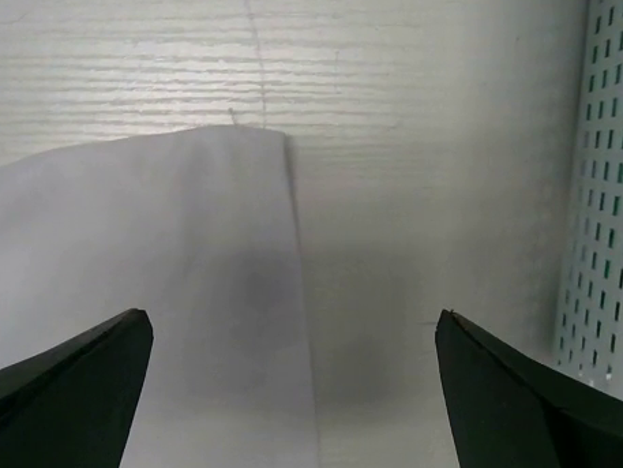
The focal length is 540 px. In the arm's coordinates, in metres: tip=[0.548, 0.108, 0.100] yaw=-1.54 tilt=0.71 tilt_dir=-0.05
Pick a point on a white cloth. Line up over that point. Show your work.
White cloth: at (4, 262)
Where the gripper would land: (289, 268)
Gap right in the image ≈ -0.117 m
Gap up in the image ≈ 0.004 m
Image right, in the arm's axes = (cos(yaw), sin(yaw)) = (cos(-1.54), sin(-1.54)) = (0.031, -1.000)
Image up, in the arm's axes = (-sin(yaw), cos(yaw)) = (1.000, 0.031)
Move = gap right × image right + gap up × image up = -0.117 × (0.031, -1.000) + 0.004 × (1.000, 0.031) = (0.000, 0.117) m
Target = tip + move = (0.548, 0.108) + (0.000, 0.117) = (0.548, 0.225) m
Length of the move = √(0.000² + 0.117²) = 0.117 m
Already lined up (within 0.02 m)? 0.117 ≥ 0.02, so no
